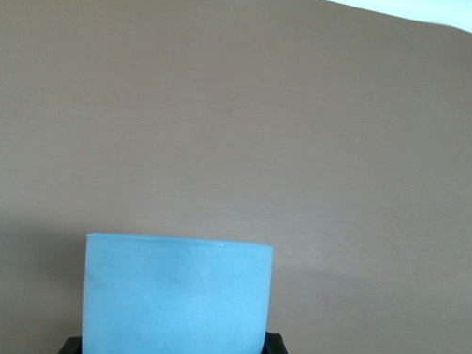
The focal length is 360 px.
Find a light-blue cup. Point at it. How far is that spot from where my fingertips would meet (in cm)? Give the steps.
Where the fingertips would meet: at (174, 347), depth ~ 16.4 cm
Light-blue cup: at (176, 306), depth ~ 11.7 cm
Ahead = object depth - fingertip depth = 11.7 - 16.4 = -4.7 cm
Right of the fingertips ~ 0.4 cm
Down from the fingertips ~ -3.0 cm
Total distance = sqrt(ahead**2 + right**2 + down**2) = sqrt((-4.7)**2 + 0.4**2 + (-3.0)**2) = 5.6 cm
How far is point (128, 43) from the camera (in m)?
0.27
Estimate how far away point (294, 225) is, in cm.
26.7
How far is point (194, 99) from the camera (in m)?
0.27
